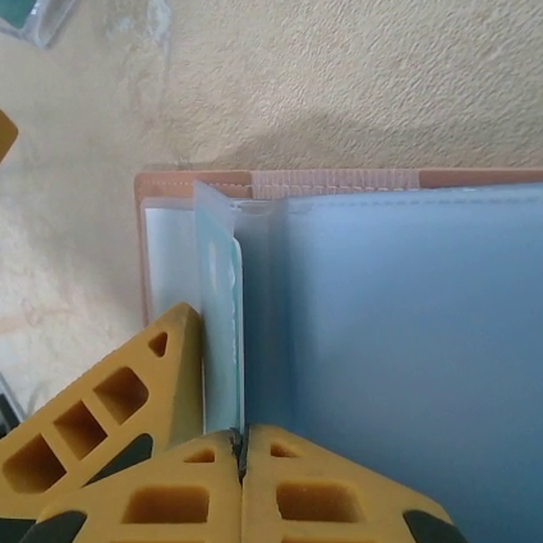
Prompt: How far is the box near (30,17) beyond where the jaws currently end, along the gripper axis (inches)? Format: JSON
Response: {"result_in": 5.4}

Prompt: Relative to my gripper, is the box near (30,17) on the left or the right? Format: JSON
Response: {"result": "left"}

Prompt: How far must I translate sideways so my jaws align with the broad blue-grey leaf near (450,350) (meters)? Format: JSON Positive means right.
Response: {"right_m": 0.034}

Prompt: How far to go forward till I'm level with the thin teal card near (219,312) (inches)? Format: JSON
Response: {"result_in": 1.1}

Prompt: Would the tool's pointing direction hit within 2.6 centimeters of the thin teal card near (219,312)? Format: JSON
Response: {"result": true}

